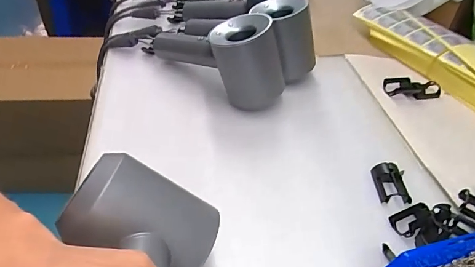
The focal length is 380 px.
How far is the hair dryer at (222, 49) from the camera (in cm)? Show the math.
Opposite edges: (154, 53), (279, 53)
True size ≈ 16.6 cm
Size in pixels = 279 - 154 = 125 px
Depth = focal length · true size / size in pixels = 380 · 16.6 / 125 = 50.5 cm
